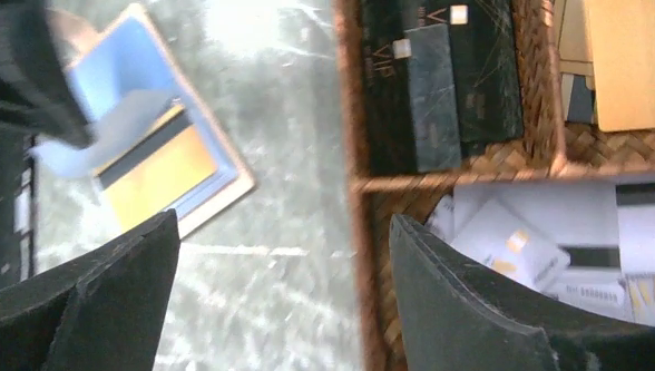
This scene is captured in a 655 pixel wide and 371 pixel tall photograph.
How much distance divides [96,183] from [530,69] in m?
0.301

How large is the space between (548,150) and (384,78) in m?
0.109

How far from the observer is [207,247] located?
334 mm

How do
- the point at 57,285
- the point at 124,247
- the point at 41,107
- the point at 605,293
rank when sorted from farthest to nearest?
the point at 605,293, the point at 41,107, the point at 124,247, the point at 57,285

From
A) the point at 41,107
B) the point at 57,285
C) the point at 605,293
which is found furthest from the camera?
the point at 605,293

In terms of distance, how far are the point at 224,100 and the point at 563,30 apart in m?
0.215

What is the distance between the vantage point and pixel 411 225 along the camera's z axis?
0.433 feet

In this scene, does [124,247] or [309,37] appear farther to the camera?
[309,37]

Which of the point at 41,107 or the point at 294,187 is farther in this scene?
the point at 294,187

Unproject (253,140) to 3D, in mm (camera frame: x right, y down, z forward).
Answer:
(-51, -31, 326)

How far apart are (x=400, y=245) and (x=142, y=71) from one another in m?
0.279

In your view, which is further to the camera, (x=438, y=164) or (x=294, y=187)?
(x=294, y=187)

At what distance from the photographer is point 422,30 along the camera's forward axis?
0.958 ft

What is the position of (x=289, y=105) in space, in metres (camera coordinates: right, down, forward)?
(-0.026, -0.054, 0.321)

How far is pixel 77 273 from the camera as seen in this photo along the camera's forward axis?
0.306 feet

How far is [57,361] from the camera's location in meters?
0.076

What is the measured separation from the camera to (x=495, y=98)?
0.934 ft

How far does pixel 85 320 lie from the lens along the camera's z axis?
0.280ft

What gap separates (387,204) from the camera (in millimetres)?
306

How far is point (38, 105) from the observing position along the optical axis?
23.7 cm

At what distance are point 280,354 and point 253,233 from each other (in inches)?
3.24

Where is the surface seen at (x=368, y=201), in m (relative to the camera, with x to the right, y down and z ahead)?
(0.023, 0.009, 0.281)

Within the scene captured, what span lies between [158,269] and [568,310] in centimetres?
9.7
